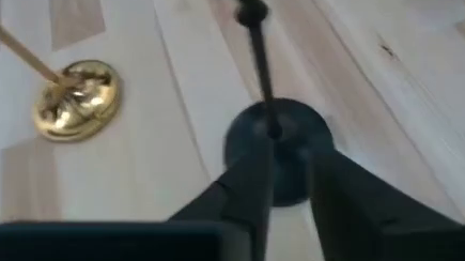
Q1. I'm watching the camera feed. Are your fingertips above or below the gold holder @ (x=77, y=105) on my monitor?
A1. below

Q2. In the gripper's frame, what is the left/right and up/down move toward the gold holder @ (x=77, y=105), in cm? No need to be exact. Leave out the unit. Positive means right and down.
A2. (-14, 4)

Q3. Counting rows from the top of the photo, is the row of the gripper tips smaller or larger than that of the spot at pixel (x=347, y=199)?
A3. smaller

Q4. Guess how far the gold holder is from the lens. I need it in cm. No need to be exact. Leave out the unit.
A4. 24

